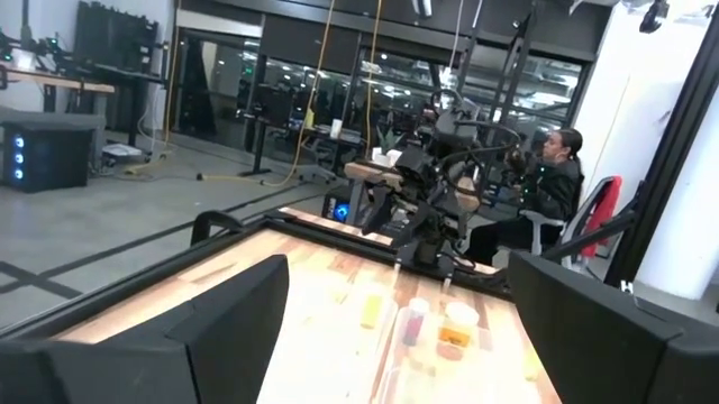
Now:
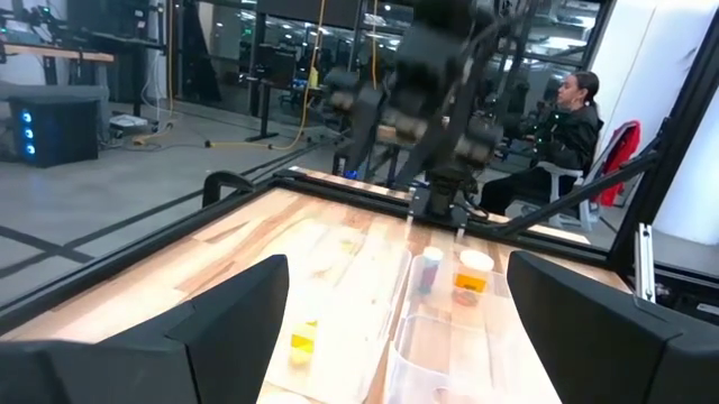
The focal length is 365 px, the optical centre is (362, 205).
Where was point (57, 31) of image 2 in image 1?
[62, 62]
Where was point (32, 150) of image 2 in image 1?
[19, 175]
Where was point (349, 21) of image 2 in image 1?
[347, 67]
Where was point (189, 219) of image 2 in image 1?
[177, 258]
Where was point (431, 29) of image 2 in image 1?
moved
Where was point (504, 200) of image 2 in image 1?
[490, 245]
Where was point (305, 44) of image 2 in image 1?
[302, 85]
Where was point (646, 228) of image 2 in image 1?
[627, 285]
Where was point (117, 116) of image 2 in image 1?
[111, 145]
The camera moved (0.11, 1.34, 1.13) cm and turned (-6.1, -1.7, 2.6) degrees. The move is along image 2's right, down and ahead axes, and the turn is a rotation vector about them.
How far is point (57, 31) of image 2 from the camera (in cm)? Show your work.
Match in image 1: (62, 62)
Lens distortion: small
Without the rotation = (62, 62) rotated by (6.1, 1.7, -2.6) degrees = (59, 33)
Disparity in x = 59 - 57 = 2 px, too small to triangulate
Depth ≈ 311.0 cm
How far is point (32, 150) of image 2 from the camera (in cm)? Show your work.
Match in image 1: (19, 175)
Lens distortion: small
Without the rotation = (19, 175) rotated by (6.1, 1.7, -2.6) degrees = (33, 152)
Disparity in y = 152 - 150 = 2 px, too small to triangulate
Depth ≈ 271.8 cm
